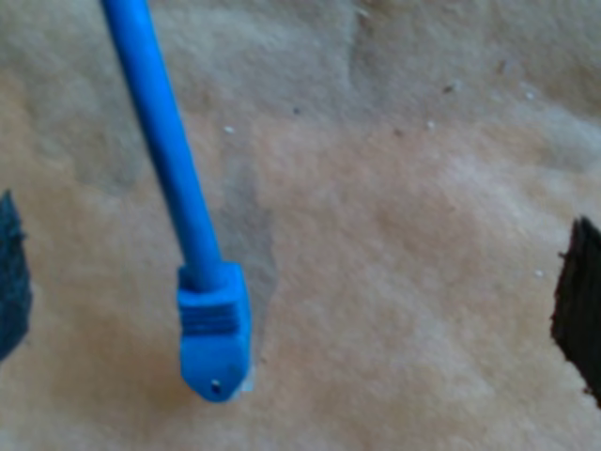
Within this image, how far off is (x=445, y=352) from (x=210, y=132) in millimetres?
70

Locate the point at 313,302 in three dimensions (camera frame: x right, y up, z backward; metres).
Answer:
(0.001, -0.017, -0.124)

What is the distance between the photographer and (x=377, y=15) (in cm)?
10.8

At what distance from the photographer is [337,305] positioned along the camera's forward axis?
4.89 inches

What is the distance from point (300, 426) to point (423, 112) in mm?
74

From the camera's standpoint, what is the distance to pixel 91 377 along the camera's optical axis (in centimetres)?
12.7

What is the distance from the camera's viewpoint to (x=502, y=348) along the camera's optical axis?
129 mm

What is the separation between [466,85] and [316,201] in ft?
0.12

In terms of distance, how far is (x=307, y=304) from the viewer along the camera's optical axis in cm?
12.5

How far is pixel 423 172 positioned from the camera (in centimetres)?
11.8

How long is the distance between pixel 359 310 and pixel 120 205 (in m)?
0.06

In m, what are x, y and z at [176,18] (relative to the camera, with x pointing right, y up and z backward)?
(-0.025, 0.039, -0.108)

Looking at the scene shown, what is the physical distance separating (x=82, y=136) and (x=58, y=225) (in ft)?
0.06

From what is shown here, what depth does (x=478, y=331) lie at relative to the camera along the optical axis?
12.8 centimetres

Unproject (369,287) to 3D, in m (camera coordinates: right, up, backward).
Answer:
(0.013, -0.014, -0.123)

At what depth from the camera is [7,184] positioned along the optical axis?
0.11 meters

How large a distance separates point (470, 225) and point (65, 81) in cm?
8.6

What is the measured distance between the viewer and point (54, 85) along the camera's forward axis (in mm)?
109
